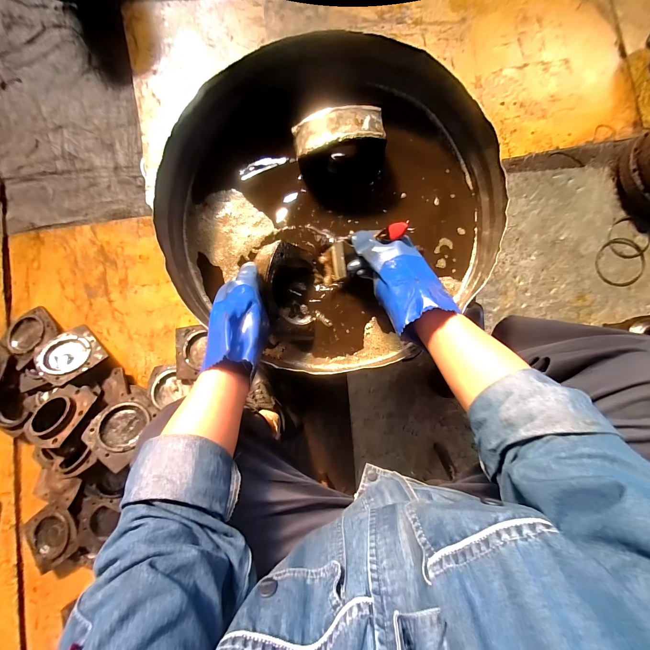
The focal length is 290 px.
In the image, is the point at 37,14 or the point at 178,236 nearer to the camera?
the point at 178,236

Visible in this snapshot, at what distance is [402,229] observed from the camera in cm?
41.9

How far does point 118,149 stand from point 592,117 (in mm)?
1491

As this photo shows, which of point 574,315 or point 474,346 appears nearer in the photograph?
point 474,346

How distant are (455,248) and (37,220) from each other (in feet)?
4.24

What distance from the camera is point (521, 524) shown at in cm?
19.1

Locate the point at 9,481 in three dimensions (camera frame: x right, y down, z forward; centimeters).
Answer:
(-105.4, 52.3, 96.5)

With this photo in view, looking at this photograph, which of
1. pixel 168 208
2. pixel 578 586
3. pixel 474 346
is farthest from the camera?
pixel 168 208

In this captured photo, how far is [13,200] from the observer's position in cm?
98.9

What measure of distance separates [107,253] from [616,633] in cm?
121.3

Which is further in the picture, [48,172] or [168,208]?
[48,172]

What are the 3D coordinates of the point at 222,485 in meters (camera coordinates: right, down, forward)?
(-0.111, 0.174, 0.313)

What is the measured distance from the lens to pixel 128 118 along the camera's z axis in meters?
0.95

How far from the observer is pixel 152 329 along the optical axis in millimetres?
890

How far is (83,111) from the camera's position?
37.45 inches

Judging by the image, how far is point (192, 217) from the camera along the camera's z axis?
570mm

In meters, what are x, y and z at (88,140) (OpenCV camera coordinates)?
(-0.787, -0.612, 0.959)

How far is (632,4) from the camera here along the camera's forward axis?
92.6cm

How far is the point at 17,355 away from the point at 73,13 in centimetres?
115.0

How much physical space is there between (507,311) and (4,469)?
1.68 m

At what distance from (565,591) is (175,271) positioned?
0.57m

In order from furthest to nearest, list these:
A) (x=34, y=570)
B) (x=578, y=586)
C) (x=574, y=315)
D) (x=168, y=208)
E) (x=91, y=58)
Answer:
(x=91, y=58) → (x=34, y=570) → (x=574, y=315) → (x=168, y=208) → (x=578, y=586)

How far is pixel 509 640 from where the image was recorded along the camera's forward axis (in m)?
0.16
